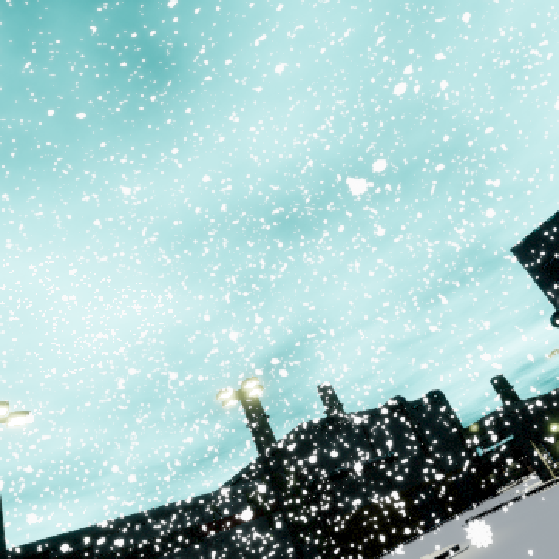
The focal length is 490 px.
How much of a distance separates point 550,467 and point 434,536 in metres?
12.5

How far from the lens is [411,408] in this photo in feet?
239

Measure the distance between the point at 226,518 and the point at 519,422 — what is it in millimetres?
27260

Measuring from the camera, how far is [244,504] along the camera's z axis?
47596mm

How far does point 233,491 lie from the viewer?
47558 mm

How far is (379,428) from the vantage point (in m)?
65.9

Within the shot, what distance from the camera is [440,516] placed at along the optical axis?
62327 mm

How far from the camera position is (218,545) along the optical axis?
143 ft

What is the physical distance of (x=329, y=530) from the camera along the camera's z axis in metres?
54.7

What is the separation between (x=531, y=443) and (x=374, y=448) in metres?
29.9

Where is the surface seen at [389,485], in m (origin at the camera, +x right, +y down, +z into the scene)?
(13.82, 25.46, 60.25)

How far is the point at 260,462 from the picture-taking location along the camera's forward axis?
62.9 m

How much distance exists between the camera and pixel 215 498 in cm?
4613

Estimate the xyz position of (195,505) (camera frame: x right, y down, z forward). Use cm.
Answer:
(-740, 2031, 4461)

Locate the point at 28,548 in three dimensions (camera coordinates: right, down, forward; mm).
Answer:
(-17731, 19197, 35940)

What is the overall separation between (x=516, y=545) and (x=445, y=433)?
64.7 meters
